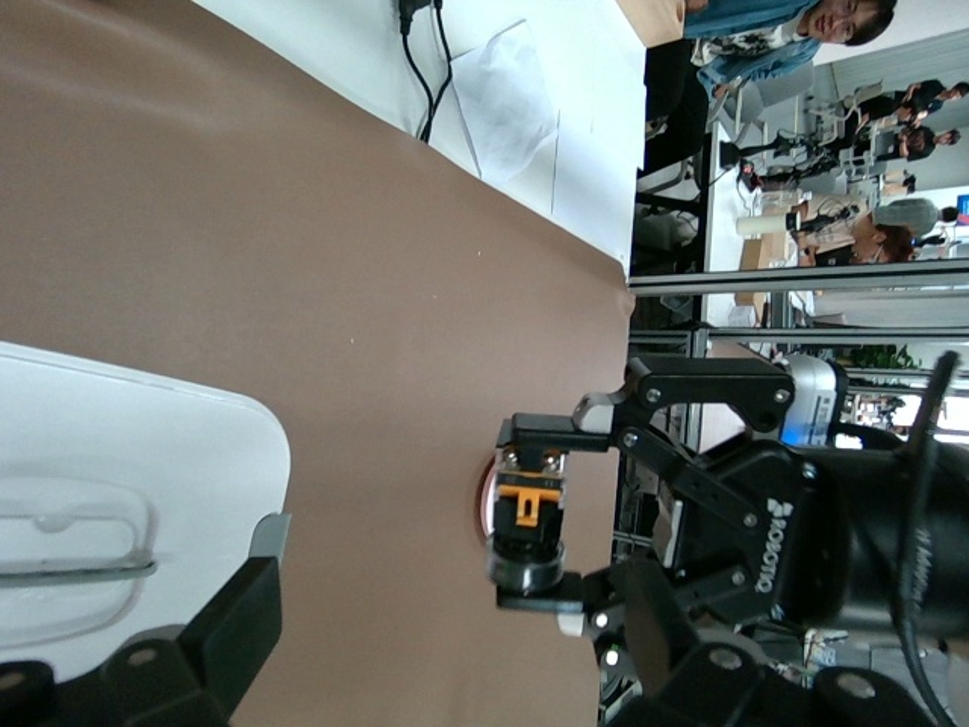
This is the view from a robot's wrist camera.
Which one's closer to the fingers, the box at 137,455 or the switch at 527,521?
the switch
